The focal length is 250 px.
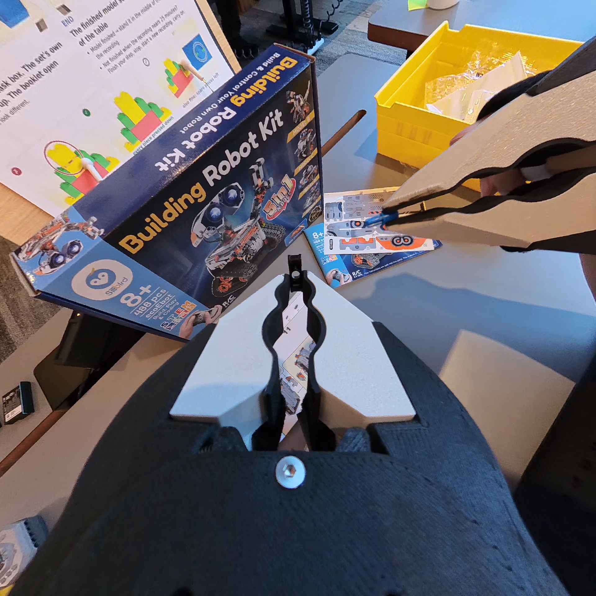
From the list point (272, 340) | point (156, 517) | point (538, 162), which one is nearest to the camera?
point (156, 517)

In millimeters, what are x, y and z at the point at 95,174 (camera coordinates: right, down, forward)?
(-212, -129, 261)

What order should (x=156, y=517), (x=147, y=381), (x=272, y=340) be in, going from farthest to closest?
(x=272, y=340) → (x=147, y=381) → (x=156, y=517)

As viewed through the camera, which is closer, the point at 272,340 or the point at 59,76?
the point at 272,340

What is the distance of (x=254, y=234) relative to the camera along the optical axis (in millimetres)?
338

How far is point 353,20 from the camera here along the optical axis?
6.245ft

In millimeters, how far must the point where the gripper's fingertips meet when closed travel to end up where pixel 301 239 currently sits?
297

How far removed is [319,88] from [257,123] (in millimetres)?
482

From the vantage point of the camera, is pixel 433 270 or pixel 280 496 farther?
pixel 433 270

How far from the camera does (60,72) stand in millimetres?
230

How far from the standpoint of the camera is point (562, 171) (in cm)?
13.0

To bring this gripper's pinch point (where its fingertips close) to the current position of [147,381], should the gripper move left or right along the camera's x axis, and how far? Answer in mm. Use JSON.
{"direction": "left", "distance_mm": 44}

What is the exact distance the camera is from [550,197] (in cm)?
10.9

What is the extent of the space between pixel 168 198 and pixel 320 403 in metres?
0.224

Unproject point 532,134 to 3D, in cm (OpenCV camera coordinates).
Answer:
(9.5, -6.6, 10.1)

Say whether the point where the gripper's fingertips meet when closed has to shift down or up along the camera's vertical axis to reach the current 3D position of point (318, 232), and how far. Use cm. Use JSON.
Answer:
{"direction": "up", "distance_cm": 9.9}

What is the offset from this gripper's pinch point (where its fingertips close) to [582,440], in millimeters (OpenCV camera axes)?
(297, 163, 108)

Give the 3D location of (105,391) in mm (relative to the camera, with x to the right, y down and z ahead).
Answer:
(-301, 147, 392)

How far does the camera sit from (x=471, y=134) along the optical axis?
10.7 centimetres

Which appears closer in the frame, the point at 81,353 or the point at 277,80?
the point at 277,80

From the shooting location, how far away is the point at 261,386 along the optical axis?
7.2 centimetres

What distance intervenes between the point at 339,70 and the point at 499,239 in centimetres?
69.8

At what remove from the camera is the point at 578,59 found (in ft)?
0.305

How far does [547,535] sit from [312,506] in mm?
358

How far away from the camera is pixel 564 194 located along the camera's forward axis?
10.7 cm

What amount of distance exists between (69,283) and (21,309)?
73.36 inches

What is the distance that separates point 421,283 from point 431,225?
280 mm
